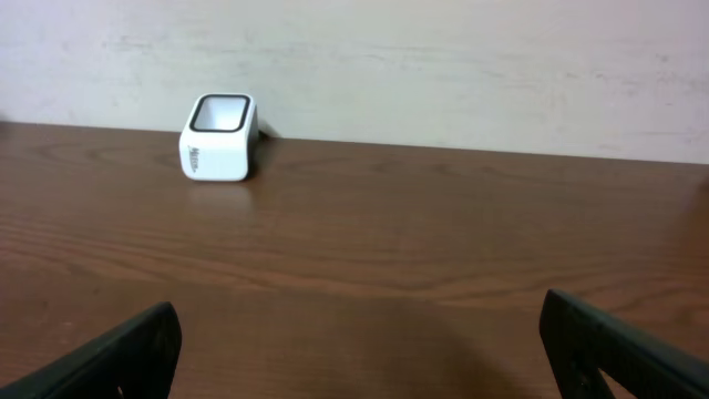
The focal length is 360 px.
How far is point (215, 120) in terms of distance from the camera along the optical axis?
49.2 cm

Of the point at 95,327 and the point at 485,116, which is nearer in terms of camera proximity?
the point at 95,327

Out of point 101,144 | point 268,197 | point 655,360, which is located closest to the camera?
point 655,360

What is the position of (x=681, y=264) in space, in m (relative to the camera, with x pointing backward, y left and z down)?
(-0.370, -0.344, 0.069)

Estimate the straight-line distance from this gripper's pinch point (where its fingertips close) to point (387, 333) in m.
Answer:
0.21

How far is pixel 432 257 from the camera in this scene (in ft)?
1.20

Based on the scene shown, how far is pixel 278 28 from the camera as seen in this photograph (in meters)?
0.53

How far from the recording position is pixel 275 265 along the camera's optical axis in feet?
1.15

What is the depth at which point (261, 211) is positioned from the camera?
429 mm

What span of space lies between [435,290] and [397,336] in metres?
0.06

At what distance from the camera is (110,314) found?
294 mm

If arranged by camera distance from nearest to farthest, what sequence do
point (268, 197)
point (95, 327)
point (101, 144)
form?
point (95, 327), point (268, 197), point (101, 144)

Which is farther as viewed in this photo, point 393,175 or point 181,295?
point 393,175

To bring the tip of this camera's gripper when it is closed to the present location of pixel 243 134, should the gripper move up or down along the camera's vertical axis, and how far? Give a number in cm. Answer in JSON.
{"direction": "up", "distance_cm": 11.7}

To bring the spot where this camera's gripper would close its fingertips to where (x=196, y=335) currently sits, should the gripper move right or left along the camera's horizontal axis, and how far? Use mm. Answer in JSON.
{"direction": "left", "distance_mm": 121}

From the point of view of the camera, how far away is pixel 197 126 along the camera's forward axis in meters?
0.48

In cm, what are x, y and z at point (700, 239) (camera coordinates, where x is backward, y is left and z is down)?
(-41.0, -40.2, 4.8)

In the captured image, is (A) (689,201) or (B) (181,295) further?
(A) (689,201)

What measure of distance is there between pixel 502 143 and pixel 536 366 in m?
0.41

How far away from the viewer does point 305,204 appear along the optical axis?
0.44 meters

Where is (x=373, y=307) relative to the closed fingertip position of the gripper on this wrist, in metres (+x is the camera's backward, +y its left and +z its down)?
(-0.214, -0.020, 0.059)

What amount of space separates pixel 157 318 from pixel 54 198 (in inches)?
18.68

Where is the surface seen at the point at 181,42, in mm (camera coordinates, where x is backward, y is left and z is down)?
(-556, 265, -242)

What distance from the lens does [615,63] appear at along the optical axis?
20.39 inches

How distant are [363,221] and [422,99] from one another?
256 mm

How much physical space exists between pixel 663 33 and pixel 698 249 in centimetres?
30.6

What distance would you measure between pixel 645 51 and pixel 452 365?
53.5cm
